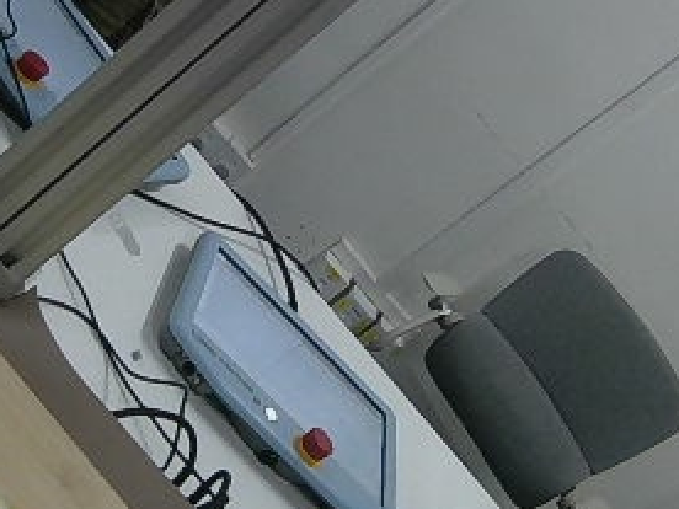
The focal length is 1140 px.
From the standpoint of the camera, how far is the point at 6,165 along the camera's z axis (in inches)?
24.52

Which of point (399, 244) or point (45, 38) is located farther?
point (399, 244)

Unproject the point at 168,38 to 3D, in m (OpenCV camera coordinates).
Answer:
(-0.089, -0.113, 0.587)

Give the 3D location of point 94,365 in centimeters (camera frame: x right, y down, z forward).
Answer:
(-19.3, 8.7, 89.6)

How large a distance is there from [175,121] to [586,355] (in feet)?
6.198

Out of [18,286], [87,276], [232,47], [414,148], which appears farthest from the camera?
[414,148]

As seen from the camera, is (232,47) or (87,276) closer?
(232,47)

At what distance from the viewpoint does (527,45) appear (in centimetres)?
245.6

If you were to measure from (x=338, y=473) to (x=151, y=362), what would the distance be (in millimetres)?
211

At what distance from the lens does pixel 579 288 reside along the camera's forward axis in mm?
2371

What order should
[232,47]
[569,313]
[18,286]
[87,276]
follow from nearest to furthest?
1. [232,47]
2. [18,286]
3. [87,276]
4. [569,313]

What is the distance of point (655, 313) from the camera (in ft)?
8.566

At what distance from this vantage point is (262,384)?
1053 millimetres

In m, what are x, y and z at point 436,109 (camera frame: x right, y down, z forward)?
(0.217, -0.325, 2.531)

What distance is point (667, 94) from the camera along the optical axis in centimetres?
244.4

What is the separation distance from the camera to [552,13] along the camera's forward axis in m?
2.427

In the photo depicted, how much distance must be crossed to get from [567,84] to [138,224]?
1565 millimetres

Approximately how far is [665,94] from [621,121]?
0.107 m

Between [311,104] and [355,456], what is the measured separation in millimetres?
1549

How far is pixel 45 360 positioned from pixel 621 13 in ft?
6.553

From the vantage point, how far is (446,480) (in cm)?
133.5

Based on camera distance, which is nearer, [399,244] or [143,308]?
[143,308]

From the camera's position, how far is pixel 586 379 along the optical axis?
237.4 centimetres
